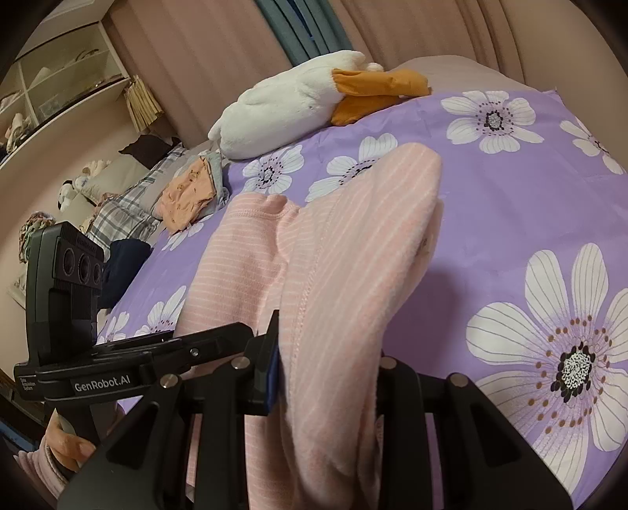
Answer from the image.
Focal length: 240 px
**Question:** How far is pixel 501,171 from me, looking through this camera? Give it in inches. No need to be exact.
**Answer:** 11 in

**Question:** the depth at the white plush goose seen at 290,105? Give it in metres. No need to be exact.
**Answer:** 0.49 m

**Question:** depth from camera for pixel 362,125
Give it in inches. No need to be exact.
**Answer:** 19 in

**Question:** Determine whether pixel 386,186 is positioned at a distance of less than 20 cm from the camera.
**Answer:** yes

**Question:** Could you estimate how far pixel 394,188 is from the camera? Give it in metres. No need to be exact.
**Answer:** 0.09 m

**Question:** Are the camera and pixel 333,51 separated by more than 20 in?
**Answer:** yes

